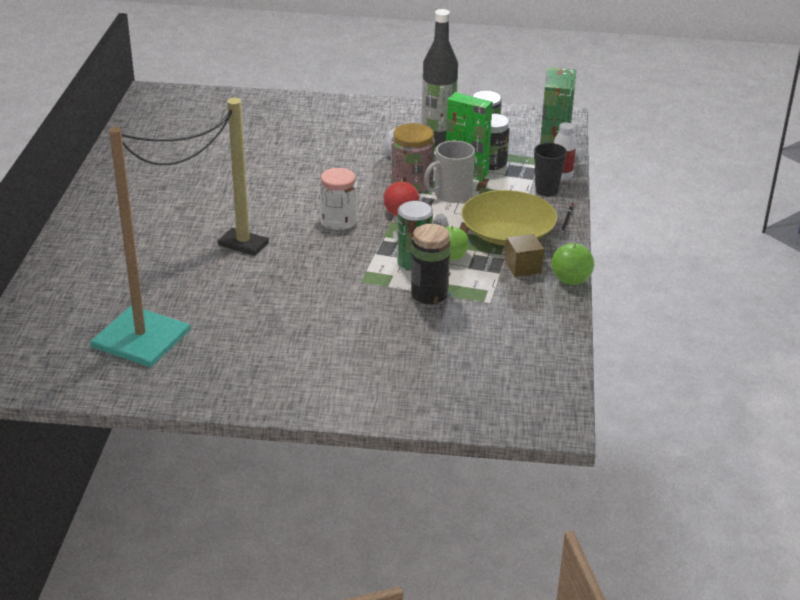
Tell me the width of the jar at [338, 199] in the real world.
Approx. 0.07 meters.
In person, which is bigger, the bowl at [508, 215] or the jar at [338, 199]?
The bowl.
how far is the bowl at [508, 215] from the jar at [338, 199] in real life
Approx. 0.35 meters.
need distance the bottle at [439, 78] to the box at [557, 102]
Approx. 0.26 meters.
